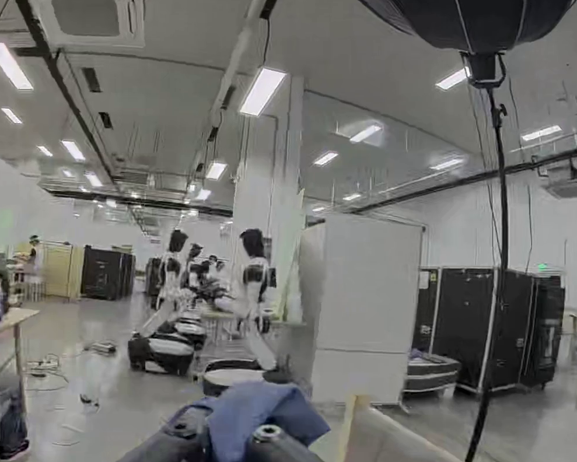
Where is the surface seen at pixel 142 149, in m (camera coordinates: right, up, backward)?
(-3.619, 2.152, -7.692)

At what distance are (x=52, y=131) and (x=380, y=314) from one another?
23.866 feet

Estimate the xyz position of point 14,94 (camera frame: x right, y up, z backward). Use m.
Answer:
(-5.325, 2.993, -4.780)

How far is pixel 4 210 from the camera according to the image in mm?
5025

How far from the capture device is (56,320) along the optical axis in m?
4.265

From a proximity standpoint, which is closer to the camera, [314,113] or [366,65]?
[366,65]

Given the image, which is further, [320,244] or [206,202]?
[206,202]

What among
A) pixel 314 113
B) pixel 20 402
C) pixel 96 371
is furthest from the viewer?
pixel 314 113

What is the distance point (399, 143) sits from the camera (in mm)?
7409

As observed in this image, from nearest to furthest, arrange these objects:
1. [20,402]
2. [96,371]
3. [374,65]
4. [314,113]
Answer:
[20,402], [96,371], [374,65], [314,113]

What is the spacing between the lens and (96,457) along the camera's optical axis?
1.317m

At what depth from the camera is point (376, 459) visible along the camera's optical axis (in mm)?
652

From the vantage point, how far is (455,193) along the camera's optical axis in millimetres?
6892

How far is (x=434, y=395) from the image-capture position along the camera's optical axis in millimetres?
3162

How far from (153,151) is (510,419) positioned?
8.621 m

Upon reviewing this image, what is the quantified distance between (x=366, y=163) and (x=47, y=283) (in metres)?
7.386

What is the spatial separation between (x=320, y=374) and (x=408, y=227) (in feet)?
5.032

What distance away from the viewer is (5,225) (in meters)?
5.045

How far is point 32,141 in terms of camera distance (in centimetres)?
571.0

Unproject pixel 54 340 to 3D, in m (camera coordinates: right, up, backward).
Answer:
(-2.851, -1.320, -3.218)

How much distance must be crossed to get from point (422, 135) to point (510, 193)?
252.3 centimetres

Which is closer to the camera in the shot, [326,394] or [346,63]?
[326,394]

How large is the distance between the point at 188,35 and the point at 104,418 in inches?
205.45
